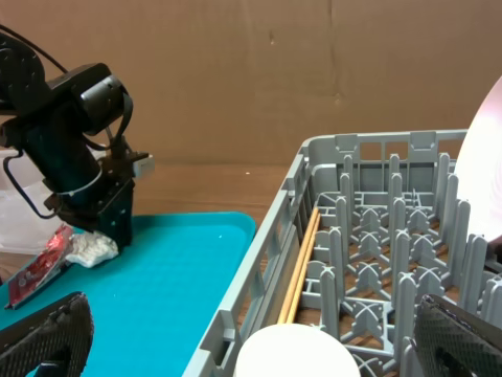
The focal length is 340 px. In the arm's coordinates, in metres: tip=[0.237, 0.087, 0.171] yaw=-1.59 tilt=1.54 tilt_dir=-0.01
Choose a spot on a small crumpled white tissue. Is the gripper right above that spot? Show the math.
Small crumpled white tissue: at (88, 248)
Where the gripper would land: below the image
Offset right in the image ≈ -0.246 m
Offset up in the image ≈ 0.294 m
Image right, in the arm's axes = (cos(yaw), sin(yaw)) = (cos(-1.59), sin(-1.59)) = (-0.019, -1.000)
Image up, in the arm's axes = (-sin(yaw), cos(yaw)) = (1.000, -0.019)
Move = offset right * image right + offset up * image up = -0.246 * (-0.019, -1.000) + 0.294 * (1.000, -0.019) = (0.299, 0.240) m
Goal = tip + move = (0.237, 0.087) + (0.299, 0.240) = (0.536, 0.327) m
Length of the move = sqrt(0.299^2 + 0.240^2) = 0.383 m
Lined up (within 0.02 m)? 0.383 >= 0.02, so no
